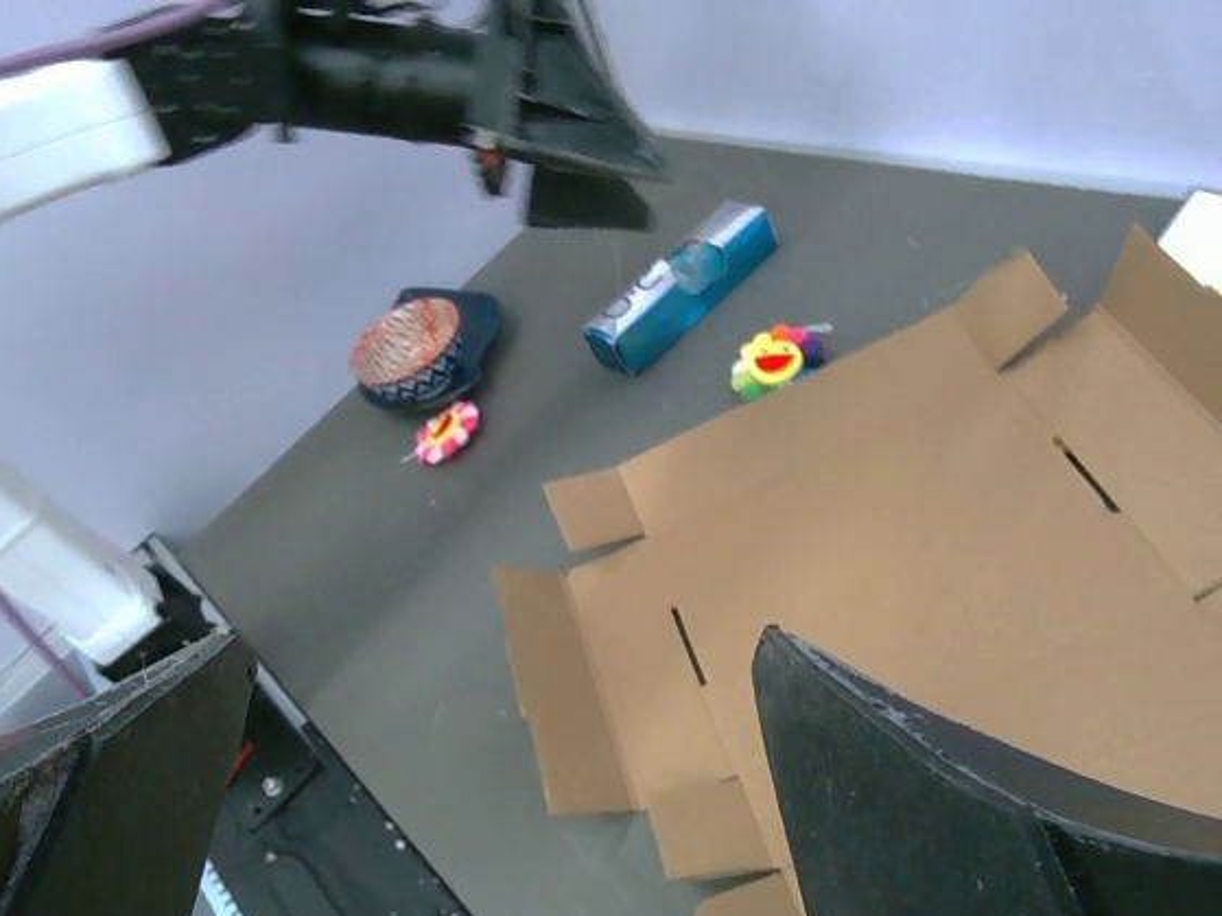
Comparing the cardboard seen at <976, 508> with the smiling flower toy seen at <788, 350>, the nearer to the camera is the cardboard.
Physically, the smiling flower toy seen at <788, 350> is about 0.072 meters in length.
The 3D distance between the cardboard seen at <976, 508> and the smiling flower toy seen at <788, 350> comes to 0.193 meters.
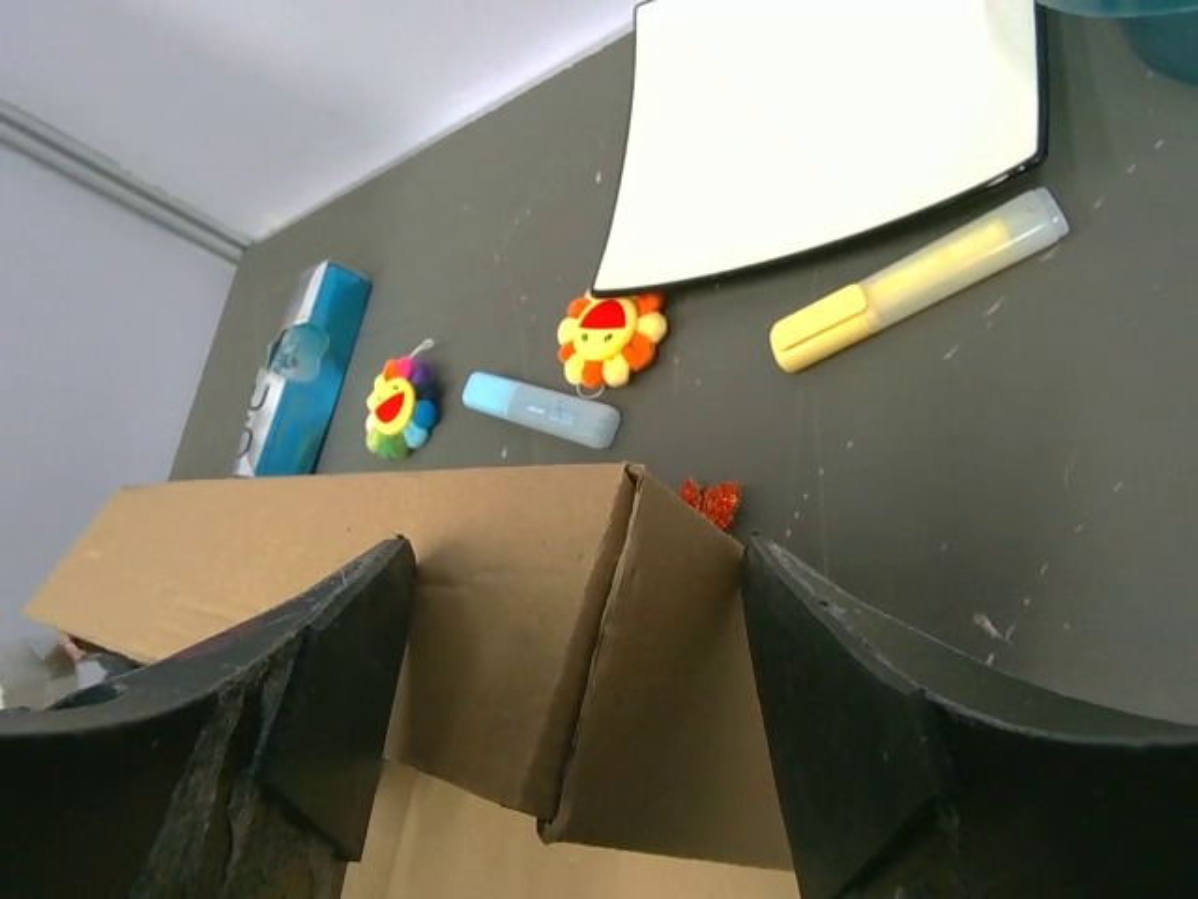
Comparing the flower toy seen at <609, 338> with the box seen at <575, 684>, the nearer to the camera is the box.
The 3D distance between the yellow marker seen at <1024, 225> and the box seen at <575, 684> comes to 0.257 meters.
